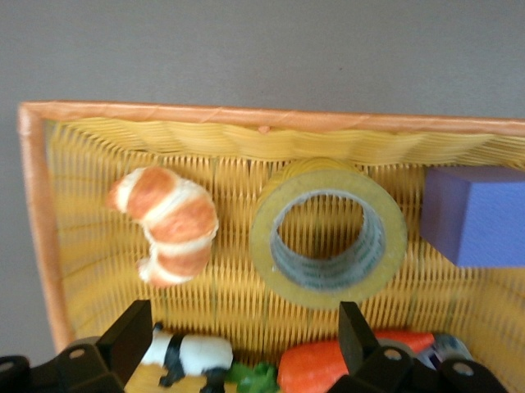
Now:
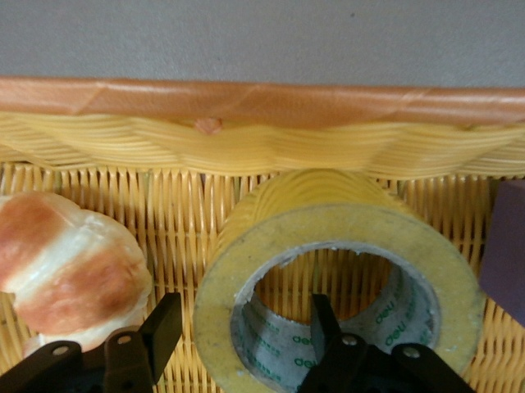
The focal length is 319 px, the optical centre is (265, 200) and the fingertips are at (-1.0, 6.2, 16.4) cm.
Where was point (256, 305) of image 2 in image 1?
[280, 242]
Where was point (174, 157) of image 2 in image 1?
[234, 149]
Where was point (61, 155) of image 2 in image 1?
[168, 146]
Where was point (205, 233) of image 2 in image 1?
[249, 197]
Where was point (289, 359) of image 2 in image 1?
[300, 272]
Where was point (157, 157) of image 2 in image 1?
[225, 148]
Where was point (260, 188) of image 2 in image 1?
[285, 168]
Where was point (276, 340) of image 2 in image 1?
[292, 262]
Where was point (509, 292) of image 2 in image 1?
[433, 233]
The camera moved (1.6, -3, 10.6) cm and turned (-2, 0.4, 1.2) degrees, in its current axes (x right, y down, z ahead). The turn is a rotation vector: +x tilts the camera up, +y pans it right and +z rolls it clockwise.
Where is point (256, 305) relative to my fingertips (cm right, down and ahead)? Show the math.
Same point in image 1: (280, 242)
Lens distortion: small
Corrected for the turn = (280, 242) rotated by (2, -0.4, -1.2) degrees = (278, 230)
Shift in y = 230 − 305 = -75 px
Pixels from centre = 230 − 200 = 30 px
Depth = (focal length × move down − pixels from centre × move ahead) ÷ shift = (319 × (-3) − 30 × 10.6) ÷ (-75) = (-957 − 318) ÷ (-75) = -1275 ÷ (-75) = 17.0 cm
Right of the camera = (x − centre x) × depth ÷ focal length = (256 − 265) × 17.0 ÷ 319 = -0.5 cm
Down from the camera = (y − centre y) × depth ÷ focal length = (305 − 200) × 17.0 ÷ 319 = 5.6 cm
Offset = (right, down, depth) − fingertips = (-0.5, 5.6, 17.0) − (-1.0, 6.2, 16.4) = (0.5, -0.6, 0.6) cm
Is that point where the fingertips would close? maybe
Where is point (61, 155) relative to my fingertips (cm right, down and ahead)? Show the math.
Same point in image 1: (168, 146)
Lens distortion: small
Corrected for the turn = (168, 146) rotated by (2, -0.4, -1.2) degrees = (164, 136)
Shift in x = 164 − 61 = 103 px
Pixels from centre = 164 − 265 = -101 px
Depth = (focal length × move right − pixels from centre × move ahead) ÷ shift = (319 × 1.6 − (-101) × 10.6) ÷ 103 = (510.4 − (-1070.6)) ÷ 103 = 1581 ÷ 103 = 15.3 cm
Right of the camera = (x − centre x) × depth ÷ focal length = (61 − 265) × 15.3 ÷ 319 = -9.8 cm
Down from the camera = (y − centre y) × depth ÷ focal length = (155 − 200) × 15.3 ÷ 319 = -2.2 cm
Offset = (right, down, depth) − fingertips = (-9.8, -2.2, 15.3) − (-1.0, 6.2, 16.4) = (-8.8, -8.4, -1.1) cm
Is that point where the fingertips would close? no
